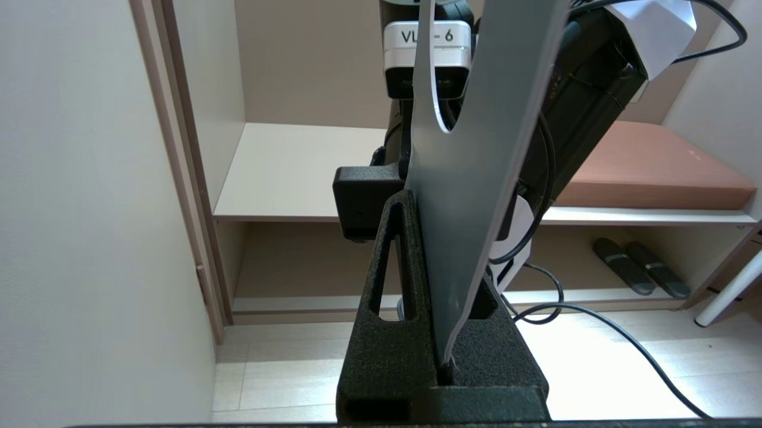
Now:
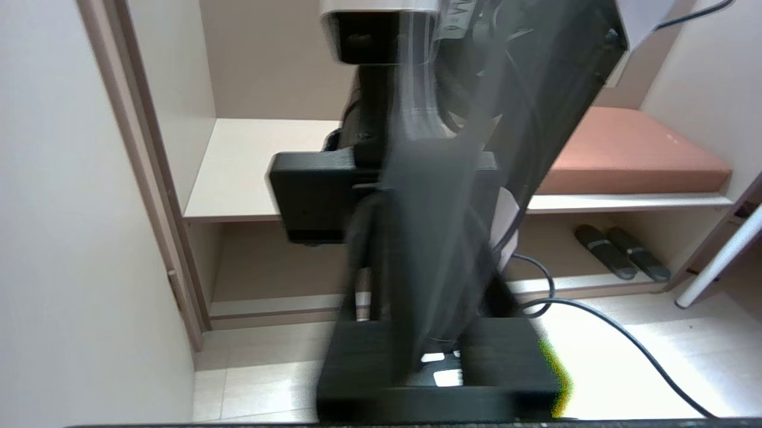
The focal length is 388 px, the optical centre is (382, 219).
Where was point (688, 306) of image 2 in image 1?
[708, 325]
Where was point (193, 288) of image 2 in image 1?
[218, 283]
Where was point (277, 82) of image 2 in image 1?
[305, 89]
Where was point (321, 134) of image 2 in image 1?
[344, 139]
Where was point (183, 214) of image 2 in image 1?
[213, 212]
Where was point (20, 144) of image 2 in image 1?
[84, 145]
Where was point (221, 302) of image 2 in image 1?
[242, 298]
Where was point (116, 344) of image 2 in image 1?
[151, 331]
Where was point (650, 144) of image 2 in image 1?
[672, 160]
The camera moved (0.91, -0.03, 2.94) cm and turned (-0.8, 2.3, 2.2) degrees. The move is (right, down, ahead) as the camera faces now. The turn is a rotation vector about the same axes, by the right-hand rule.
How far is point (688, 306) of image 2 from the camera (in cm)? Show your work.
Match in image 1: (708, 325)
Lens distortion: small
Corrected for the turn = (708, 325) rotated by (0.8, -2.3, -2.2) degrees = (685, 304)
Disparity in x = 685 - 688 = -3 px, too small to triangulate
Depth by eye ≈ 136.4 cm
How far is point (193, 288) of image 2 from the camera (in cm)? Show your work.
Match in image 1: (218, 283)
Lens distortion: small
Corrected for the turn = (218, 283) rotated by (0.8, -2.3, -2.2) degrees = (202, 285)
Disparity in x = 202 - 193 = 9 px, too small to triangulate
Depth by eye ≈ 93.4 cm
